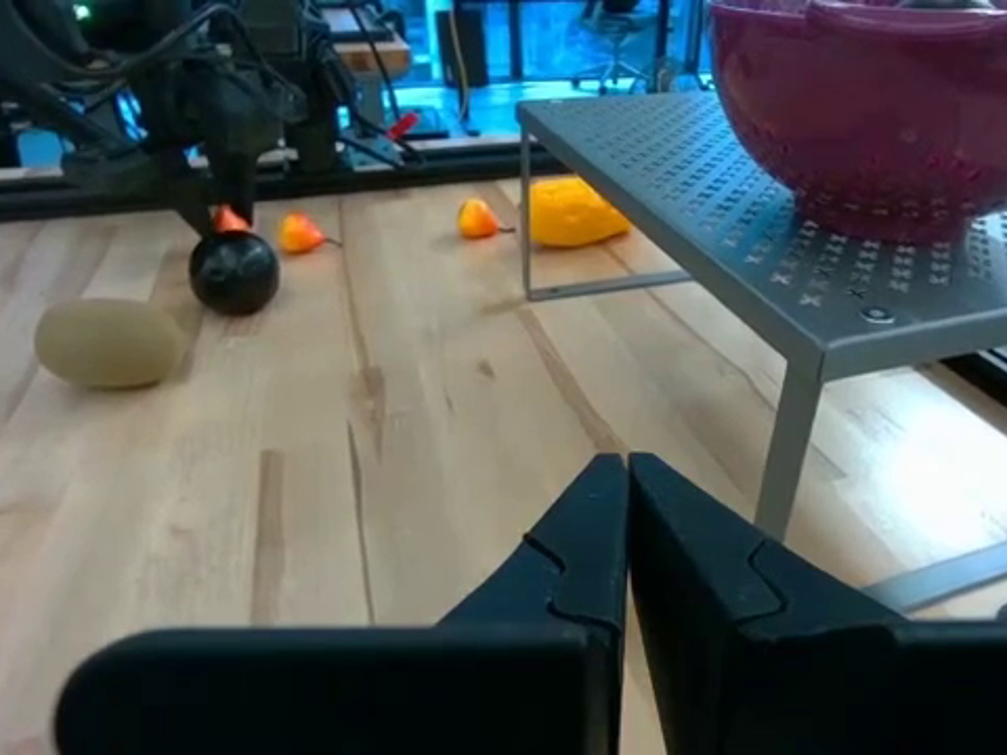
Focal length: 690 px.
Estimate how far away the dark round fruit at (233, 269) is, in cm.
46.8
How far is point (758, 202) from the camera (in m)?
0.274
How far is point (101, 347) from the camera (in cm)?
37.2
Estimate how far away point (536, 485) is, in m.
0.331
